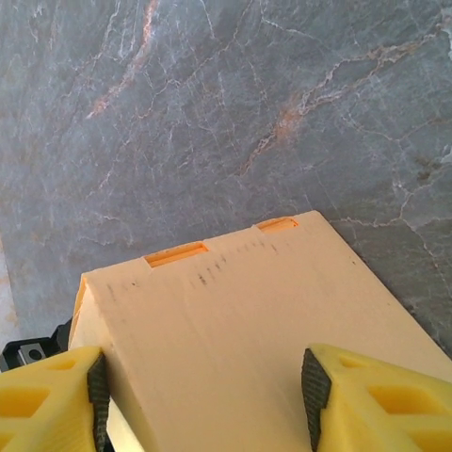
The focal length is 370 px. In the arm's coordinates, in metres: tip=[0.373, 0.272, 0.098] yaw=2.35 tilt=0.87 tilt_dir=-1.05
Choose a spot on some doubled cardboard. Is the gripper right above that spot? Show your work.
Doubled cardboard: at (204, 325)
Where the gripper would land: (208, 361)
Error right in the image ≈ -0.004 m
Error up in the image ≈ 0.007 m
Image right, in the arm's axes = (cos(yaw), sin(yaw)) = (cos(2.35), sin(2.35)) = (-0.703, 0.711)
Image up, in the arm's axes = (-sin(yaw), cos(yaw)) = (-0.711, -0.703)
Move = error right * image right + error up * image up = -0.004 * (-0.703, 0.711) + 0.007 * (-0.711, -0.703) = (-0.002, -0.008) m
New position = tip + move = (0.373, 0.272) + (-0.002, -0.008) = (0.371, 0.264) m
Length of the move = sqrt((-0.002)^2 + (-0.008)^2) = 0.008 m
Lined up (within 0.02 m)? 0.008 < 0.02, so yes
